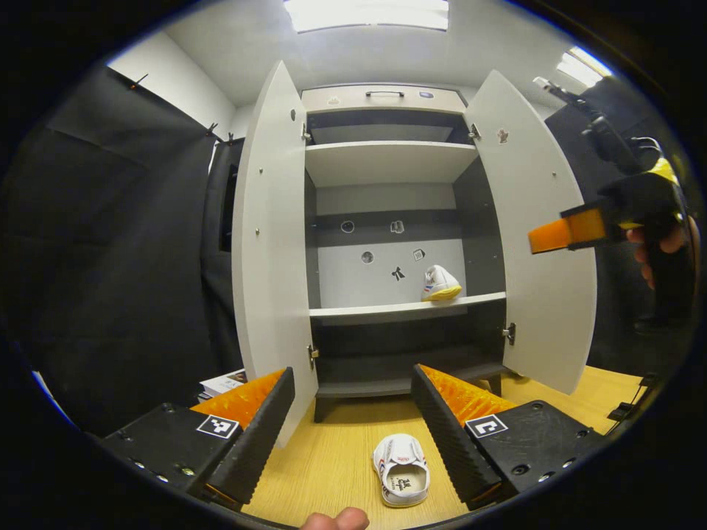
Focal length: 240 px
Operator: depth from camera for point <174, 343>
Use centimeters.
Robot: 60.2
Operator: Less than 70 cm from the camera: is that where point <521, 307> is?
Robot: yes
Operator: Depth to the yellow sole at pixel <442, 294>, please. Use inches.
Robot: 16.8
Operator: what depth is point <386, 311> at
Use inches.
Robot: 17.3
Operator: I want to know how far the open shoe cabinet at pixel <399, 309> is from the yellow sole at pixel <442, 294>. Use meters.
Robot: 0.090
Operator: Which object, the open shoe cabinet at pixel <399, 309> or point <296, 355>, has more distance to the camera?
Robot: open shoe cabinet at pixel <399, 309>
